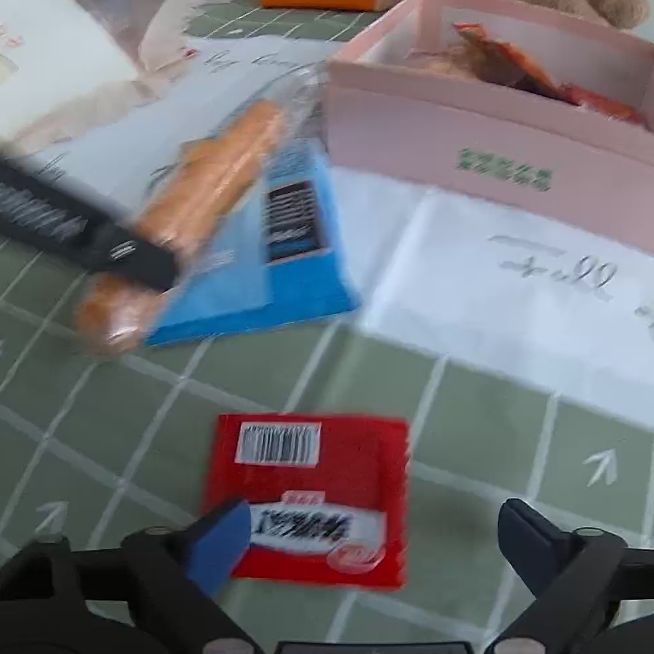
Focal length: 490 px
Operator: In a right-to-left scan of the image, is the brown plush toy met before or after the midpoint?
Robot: Before
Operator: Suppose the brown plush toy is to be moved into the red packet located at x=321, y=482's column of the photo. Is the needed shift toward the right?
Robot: No
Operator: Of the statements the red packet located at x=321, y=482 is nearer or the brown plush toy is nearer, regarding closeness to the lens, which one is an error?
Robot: The brown plush toy is nearer
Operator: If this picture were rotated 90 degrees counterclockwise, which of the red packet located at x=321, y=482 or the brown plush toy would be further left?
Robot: The brown plush toy
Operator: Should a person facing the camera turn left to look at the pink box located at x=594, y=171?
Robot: Yes
